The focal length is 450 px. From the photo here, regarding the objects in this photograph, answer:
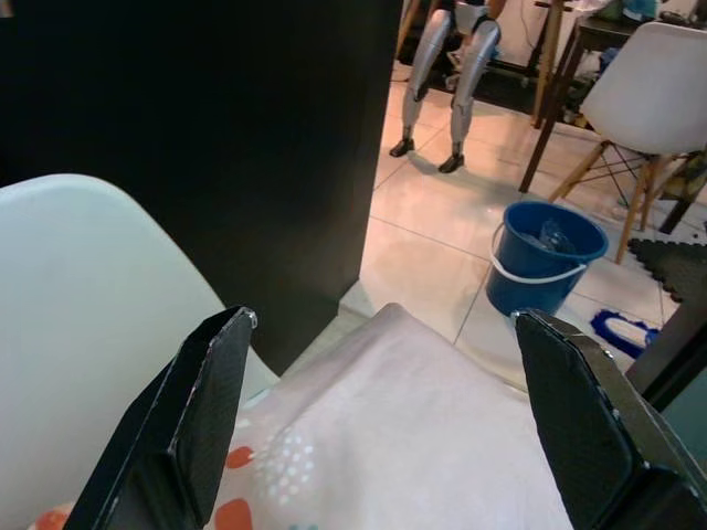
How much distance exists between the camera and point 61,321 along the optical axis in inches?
12.59

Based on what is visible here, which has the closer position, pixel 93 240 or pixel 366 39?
pixel 93 240

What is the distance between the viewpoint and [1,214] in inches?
11.26

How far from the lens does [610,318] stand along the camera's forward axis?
137.9 cm

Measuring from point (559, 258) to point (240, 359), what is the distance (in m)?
1.21

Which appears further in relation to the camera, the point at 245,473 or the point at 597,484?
the point at 245,473

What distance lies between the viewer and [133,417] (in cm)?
7.2

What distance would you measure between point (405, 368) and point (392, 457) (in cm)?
10.0

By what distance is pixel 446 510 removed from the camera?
1.097ft

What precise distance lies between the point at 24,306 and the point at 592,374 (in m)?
0.34

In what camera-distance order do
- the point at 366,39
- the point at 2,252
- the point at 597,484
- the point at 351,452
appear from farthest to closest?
the point at 366,39 > the point at 351,452 > the point at 2,252 > the point at 597,484

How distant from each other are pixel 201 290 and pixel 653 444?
419 millimetres

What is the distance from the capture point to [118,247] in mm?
356

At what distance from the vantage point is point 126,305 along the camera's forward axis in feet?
1.20

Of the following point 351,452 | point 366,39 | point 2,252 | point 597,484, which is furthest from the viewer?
point 366,39

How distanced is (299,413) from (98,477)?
0.35m

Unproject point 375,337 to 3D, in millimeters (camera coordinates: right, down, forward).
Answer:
(20, 81, 489)

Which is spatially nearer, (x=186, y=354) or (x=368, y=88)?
(x=186, y=354)

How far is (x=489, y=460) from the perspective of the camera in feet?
1.23

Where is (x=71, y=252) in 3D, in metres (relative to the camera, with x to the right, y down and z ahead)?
(-0.208, -0.007, 0.325)

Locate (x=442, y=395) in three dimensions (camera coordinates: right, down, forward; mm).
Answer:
(80, 125, 420)

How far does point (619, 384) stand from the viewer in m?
0.08

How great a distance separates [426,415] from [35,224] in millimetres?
337
